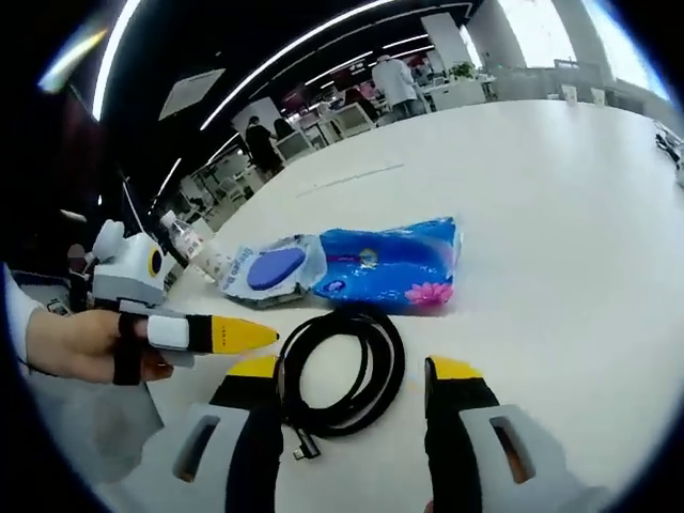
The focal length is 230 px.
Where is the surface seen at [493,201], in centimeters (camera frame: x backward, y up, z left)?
(-21.9, 6.8, -16.3)

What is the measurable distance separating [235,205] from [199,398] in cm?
507.7

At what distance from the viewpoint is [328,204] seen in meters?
0.412

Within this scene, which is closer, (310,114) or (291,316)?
(291,316)

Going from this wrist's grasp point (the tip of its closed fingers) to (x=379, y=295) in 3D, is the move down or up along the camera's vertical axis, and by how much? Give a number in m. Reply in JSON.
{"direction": "up", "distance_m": 0.026}

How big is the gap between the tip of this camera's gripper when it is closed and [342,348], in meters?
0.053

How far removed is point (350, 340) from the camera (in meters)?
0.177

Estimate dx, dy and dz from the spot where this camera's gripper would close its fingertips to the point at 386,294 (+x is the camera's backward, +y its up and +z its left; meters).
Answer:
(-0.052, 0.028, -0.016)

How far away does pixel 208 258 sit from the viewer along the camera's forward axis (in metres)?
0.330

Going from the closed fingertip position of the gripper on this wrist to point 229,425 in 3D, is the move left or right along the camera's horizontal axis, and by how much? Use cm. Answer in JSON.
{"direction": "left", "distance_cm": 5.0}

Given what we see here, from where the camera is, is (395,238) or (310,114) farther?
(310,114)

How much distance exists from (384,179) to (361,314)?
0.952 feet

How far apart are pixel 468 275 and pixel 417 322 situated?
5.9cm

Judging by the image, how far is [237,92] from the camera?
10.964 feet

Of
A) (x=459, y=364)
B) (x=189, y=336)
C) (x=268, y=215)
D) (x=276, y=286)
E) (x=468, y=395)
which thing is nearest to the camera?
(x=468, y=395)

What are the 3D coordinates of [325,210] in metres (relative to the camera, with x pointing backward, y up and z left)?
(-0.398, 0.091, 0.049)

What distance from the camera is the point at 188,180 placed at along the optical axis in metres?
4.199

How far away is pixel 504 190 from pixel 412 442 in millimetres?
277

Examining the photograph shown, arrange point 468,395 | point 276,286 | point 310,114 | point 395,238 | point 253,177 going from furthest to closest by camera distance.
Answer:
1. point 253,177
2. point 310,114
3. point 276,286
4. point 395,238
5. point 468,395

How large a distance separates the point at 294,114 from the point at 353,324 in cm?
389.4

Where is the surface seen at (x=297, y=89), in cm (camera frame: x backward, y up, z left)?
(-271.9, 269.7, 86.6)

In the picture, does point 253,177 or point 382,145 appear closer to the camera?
point 382,145

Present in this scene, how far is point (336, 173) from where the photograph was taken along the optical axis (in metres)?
0.556

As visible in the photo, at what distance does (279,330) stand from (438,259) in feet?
0.562

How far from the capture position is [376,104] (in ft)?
8.430

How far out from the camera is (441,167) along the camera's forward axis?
33.3 centimetres

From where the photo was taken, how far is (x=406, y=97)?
199.7cm
